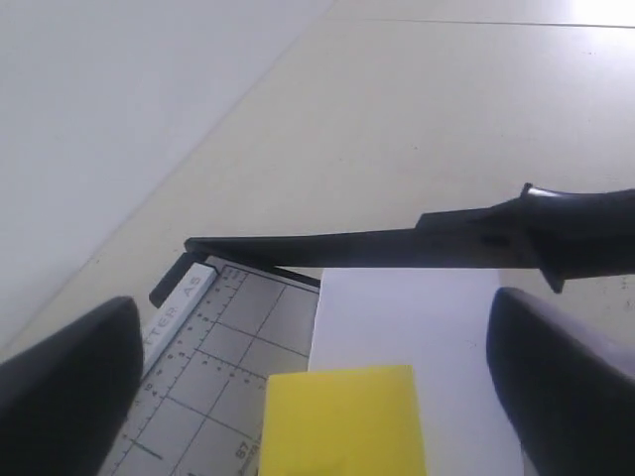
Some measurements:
Operator: Find a yellow cube and give the pixel.
Robot: (342,421)
Operator: At which pixel can you see the white paper, and how far away, in centimeters?
Robot: (407,328), 27.4 centimeters
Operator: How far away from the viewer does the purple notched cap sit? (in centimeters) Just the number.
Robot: Purple notched cap not visible.
Operator: Point to the cutter blade.
Robot: (357,249)
